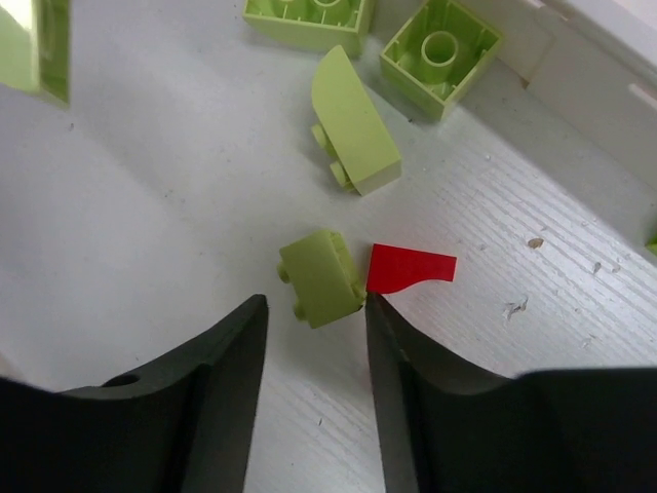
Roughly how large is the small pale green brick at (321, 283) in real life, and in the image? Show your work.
Physical size ≈ 3.0 cm
Endpoints: (303, 238), (337, 319)
Apparent size = √((337 - 303)² + (319 - 238)²) = 88 px
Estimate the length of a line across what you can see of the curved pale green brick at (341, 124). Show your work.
Physical size ≈ 2.4 cm
Endpoints: (315, 139), (375, 107)
Apparent size = √((375 - 315)² + (139 - 107)²) = 68 px
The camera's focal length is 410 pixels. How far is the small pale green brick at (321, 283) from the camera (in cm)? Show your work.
Depth = focal length × physical size / apparent size = 410 × 3.0 / 88 = 14.0 cm
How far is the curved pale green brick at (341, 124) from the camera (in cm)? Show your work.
Depth = focal length × physical size / apparent size = 410 × 2.4 / 68 = 14.5 cm
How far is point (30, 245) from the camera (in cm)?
20.1
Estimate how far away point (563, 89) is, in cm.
14.0
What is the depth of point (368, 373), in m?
0.172
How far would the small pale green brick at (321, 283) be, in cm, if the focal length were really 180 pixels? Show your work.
Depth = focal length × physical size / apparent size = 180 × 3.0 / 88 = 6.1 cm
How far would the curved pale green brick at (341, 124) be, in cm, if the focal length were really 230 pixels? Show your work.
Depth = focal length × physical size / apparent size = 230 × 2.4 / 68 = 8.1 cm
